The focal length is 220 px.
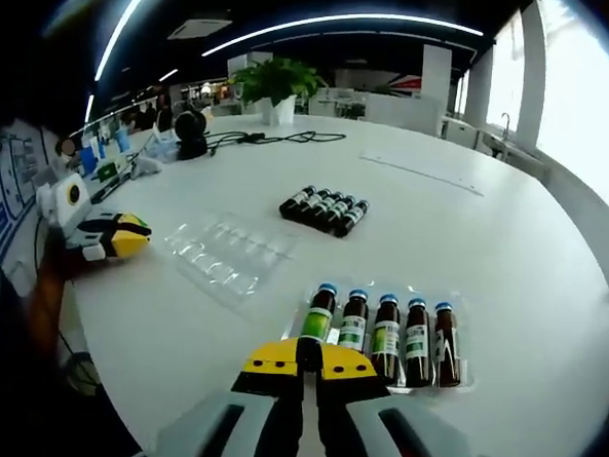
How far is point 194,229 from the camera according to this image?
26.6cm

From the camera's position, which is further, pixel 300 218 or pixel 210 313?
pixel 300 218

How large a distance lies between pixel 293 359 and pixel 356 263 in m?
0.144

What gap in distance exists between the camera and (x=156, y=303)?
0.168 meters

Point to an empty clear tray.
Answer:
(221, 259)

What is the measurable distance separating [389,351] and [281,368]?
0.262ft

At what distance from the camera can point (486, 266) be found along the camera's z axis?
0.192 meters

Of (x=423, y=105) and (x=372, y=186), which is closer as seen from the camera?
(x=372, y=186)

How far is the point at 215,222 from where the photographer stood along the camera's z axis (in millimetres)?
277

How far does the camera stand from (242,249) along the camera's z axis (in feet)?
0.763

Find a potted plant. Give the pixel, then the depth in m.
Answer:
(272, 86), 0.706 m

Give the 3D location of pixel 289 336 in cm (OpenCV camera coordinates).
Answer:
(-1.3, 8.1, 15.0)

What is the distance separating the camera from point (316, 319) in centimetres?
13.7

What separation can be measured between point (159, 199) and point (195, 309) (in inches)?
11.25

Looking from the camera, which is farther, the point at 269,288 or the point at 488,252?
the point at 488,252

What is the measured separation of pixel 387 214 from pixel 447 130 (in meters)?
2.990

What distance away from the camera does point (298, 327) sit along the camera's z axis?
15.7 centimetres

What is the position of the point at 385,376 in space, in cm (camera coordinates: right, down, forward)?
(4.8, 9.0, 10.3)

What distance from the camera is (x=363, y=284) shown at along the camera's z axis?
0.189 m
